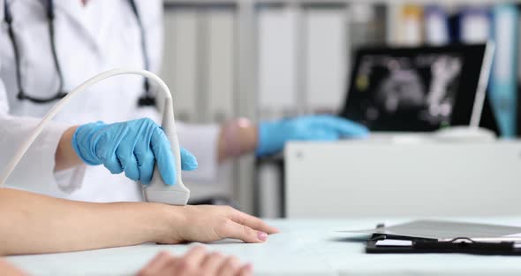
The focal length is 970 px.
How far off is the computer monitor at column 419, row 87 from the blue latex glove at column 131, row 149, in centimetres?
105.7 centimetres.
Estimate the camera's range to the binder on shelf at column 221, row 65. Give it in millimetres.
2718 millimetres.
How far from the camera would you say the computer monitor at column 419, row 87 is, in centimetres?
220.0 centimetres.
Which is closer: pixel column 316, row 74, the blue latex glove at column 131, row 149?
The blue latex glove at column 131, row 149.
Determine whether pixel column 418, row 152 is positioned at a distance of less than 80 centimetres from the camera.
Nope.
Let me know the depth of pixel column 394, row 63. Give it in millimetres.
2263 millimetres.
